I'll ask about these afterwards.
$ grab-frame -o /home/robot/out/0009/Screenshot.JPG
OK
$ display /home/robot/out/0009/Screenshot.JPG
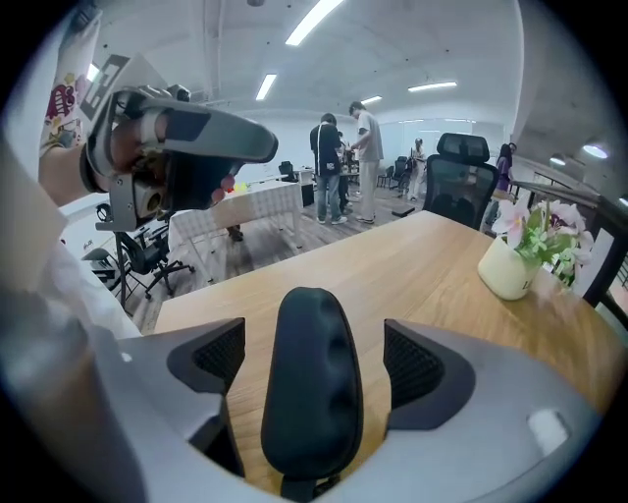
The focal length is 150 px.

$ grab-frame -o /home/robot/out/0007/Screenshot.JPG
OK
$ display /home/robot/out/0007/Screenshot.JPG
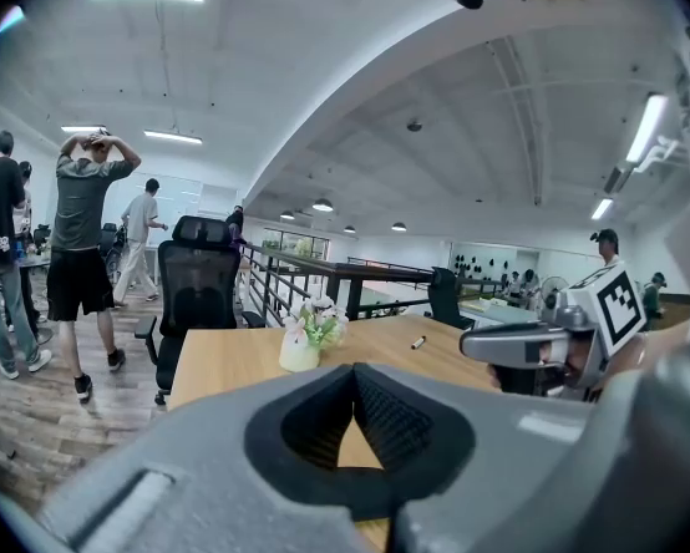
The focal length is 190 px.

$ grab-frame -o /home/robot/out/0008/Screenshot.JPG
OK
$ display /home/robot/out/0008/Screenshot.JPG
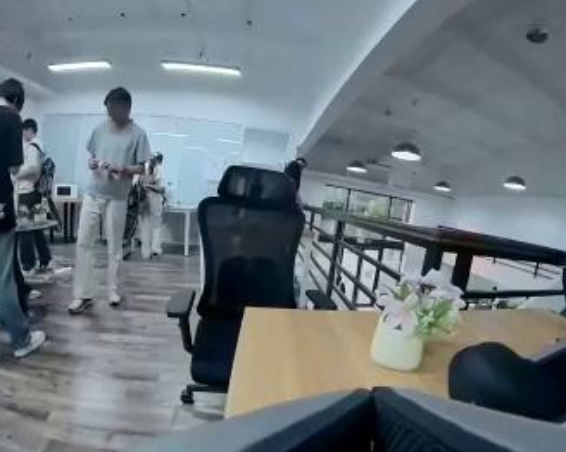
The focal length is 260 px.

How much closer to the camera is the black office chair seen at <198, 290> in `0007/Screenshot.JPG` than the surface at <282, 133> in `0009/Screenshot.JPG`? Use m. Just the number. 3.39
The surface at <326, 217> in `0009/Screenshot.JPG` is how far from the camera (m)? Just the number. 2.69
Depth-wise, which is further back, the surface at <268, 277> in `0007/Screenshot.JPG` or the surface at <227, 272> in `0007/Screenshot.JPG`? surface at <268, 277> in `0007/Screenshot.JPG`
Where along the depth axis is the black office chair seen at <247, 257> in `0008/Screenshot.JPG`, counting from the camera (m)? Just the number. 1.32
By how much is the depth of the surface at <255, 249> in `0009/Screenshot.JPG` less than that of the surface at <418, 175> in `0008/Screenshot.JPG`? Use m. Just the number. 4.02
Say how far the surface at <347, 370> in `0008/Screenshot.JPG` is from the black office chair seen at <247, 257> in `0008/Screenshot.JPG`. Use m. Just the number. 0.96
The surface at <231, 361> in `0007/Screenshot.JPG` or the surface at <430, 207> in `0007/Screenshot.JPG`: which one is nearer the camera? surface at <231, 361> in `0007/Screenshot.JPG`
